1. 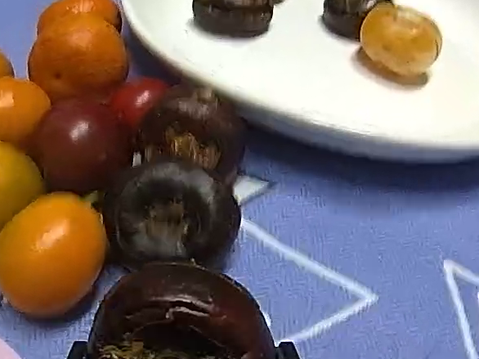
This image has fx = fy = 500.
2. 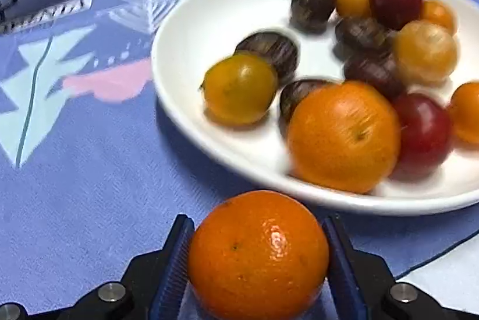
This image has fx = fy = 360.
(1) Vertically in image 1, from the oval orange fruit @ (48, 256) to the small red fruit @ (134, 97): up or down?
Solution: up
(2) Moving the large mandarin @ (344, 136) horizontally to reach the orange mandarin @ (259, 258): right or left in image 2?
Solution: left
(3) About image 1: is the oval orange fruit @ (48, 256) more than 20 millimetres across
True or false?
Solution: true
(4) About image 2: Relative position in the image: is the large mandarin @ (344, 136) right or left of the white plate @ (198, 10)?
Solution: right
